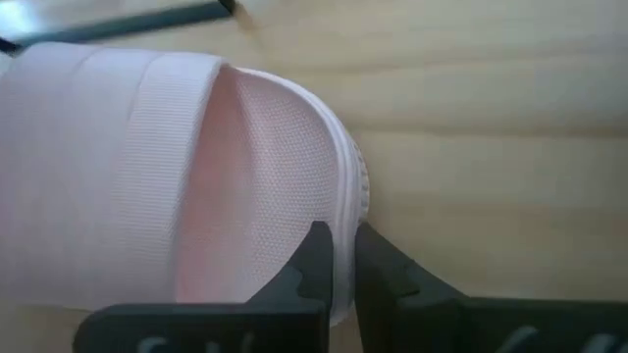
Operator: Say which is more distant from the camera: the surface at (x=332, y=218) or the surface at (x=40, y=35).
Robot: The surface at (x=40, y=35) lies farther out.
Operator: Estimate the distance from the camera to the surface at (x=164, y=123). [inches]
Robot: 4.0 inches or so.
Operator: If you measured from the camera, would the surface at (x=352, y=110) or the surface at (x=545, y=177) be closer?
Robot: The surface at (x=545, y=177) is closer.
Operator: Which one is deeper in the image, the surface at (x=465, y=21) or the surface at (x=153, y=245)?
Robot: The farther one is the surface at (x=465, y=21).
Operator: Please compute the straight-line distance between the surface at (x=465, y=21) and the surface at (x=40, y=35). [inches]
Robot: My estimate is 9.6 inches.
